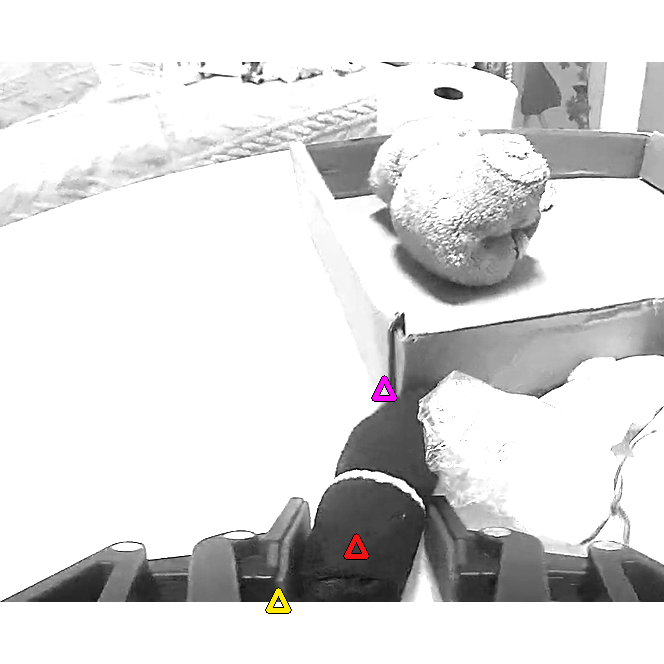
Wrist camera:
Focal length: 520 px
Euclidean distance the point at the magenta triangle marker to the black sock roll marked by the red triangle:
3.5 inches
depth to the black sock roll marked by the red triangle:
4.2 inches
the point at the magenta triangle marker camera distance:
7.5 inches
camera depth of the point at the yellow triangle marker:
3.7 inches
